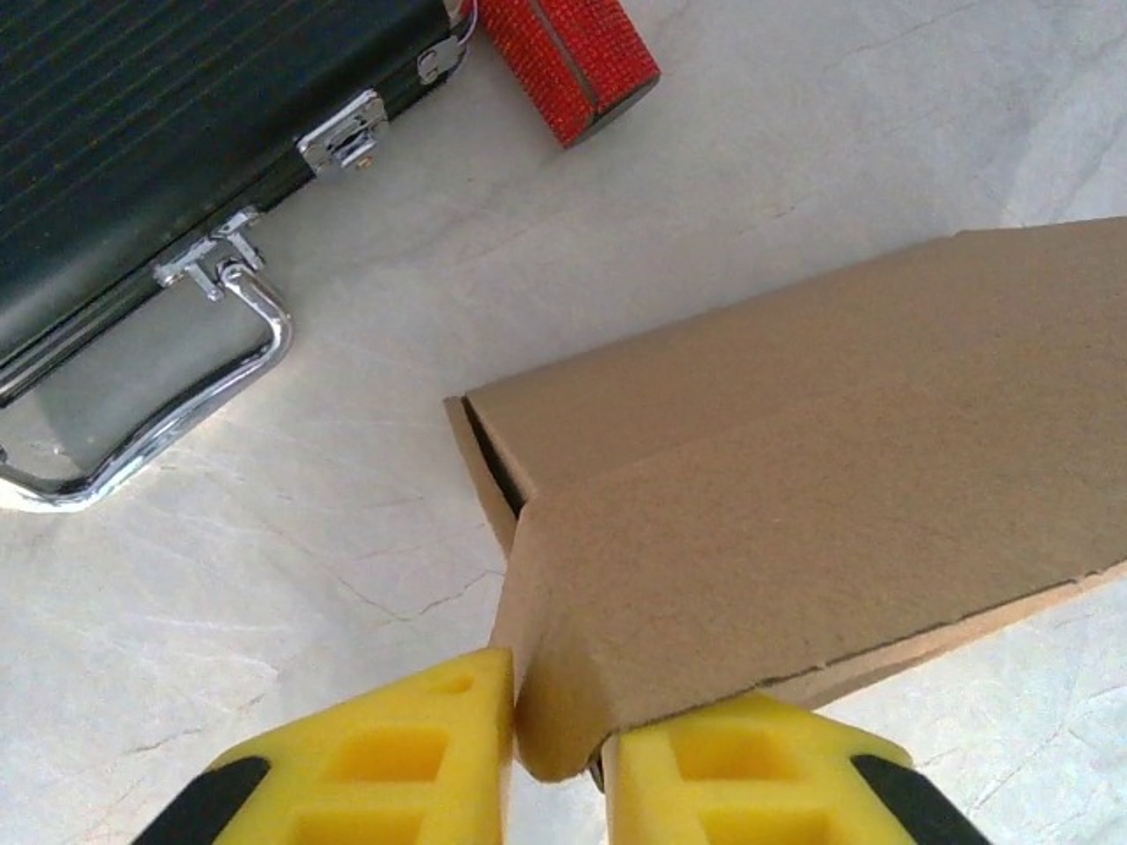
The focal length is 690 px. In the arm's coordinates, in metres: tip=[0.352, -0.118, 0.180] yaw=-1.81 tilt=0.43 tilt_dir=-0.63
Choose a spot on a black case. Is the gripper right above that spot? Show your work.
Black case: at (157, 106)
Going straight down, the gripper lands at: (559, 686)
Gap right in the image: about -0.079 m
Gap up in the image: about 0.107 m
Image right, in the arm's axes = (cos(yaw), sin(yaw)) = (cos(-1.81), sin(-1.81)) = (-0.237, -0.972)
Image up, in the arm's axes = (-sin(yaw), cos(yaw)) = (0.972, -0.237)
Move = gap right * image right + gap up * image up = -0.079 * (-0.237, -0.972) + 0.107 * (0.972, -0.237) = (0.123, 0.051) m
New position = tip + move = (0.352, -0.118) + (0.123, 0.051) = (0.475, -0.067) m
Length of the move = sqrt(0.123^2 + 0.051^2) = 0.133 m
Lined up (within 0.02 m)? 0.133 >= 0.02, so no
